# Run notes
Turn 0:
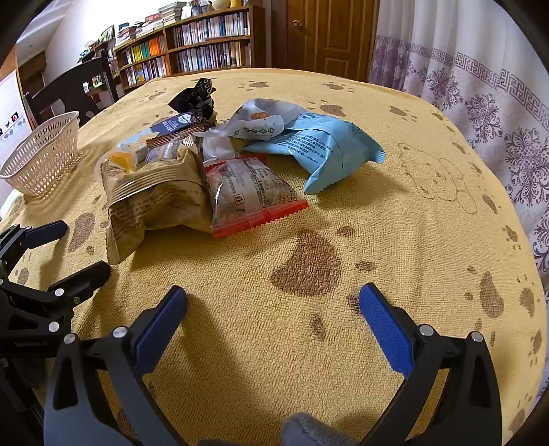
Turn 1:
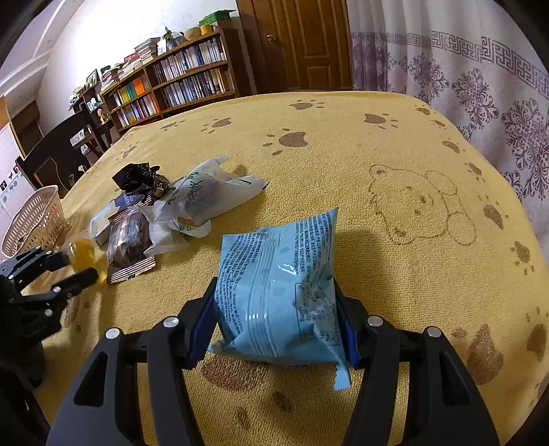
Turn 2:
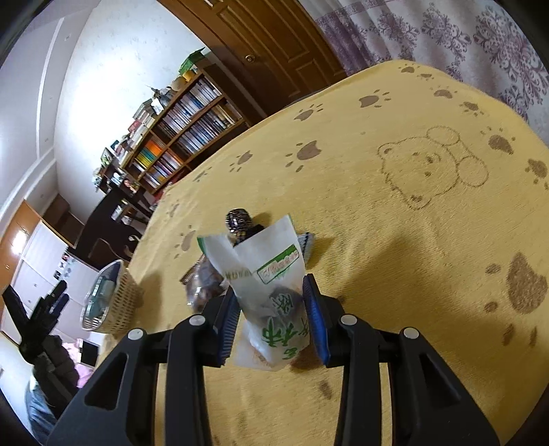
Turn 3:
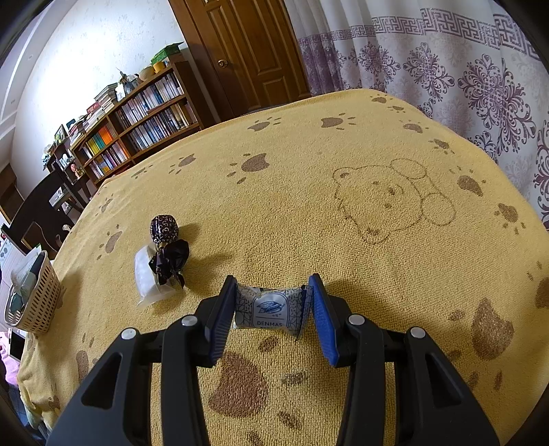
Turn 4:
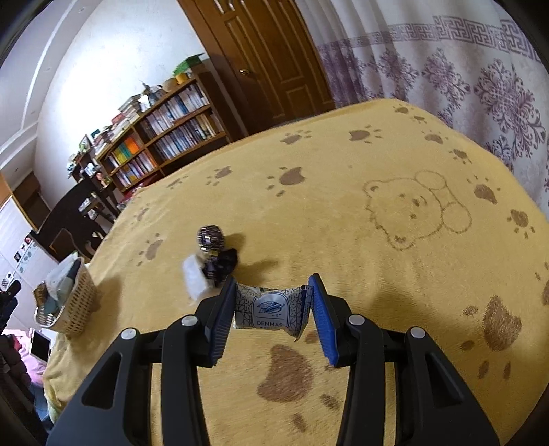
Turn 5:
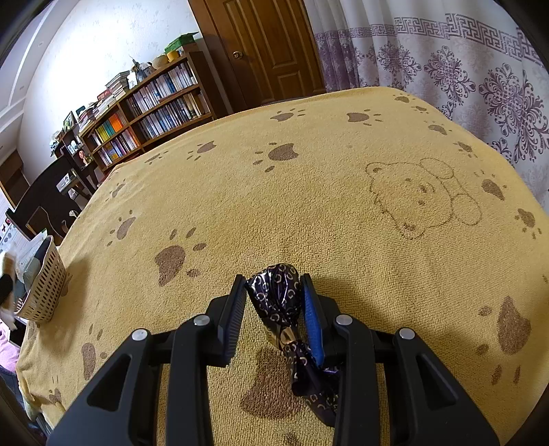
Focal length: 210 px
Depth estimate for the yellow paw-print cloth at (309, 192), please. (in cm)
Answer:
About 19.0 cm
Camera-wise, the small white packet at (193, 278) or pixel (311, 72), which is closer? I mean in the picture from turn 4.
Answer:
The small white packet at (193, 278)
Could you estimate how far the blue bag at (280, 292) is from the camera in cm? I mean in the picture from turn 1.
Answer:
About 8.2 cm
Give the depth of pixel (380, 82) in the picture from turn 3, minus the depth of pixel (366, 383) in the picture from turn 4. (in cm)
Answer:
54.3 cm
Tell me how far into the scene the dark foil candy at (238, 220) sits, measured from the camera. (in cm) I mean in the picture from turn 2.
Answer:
About 24.1 cm
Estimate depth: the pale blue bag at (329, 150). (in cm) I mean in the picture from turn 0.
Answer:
About 13.0 cm
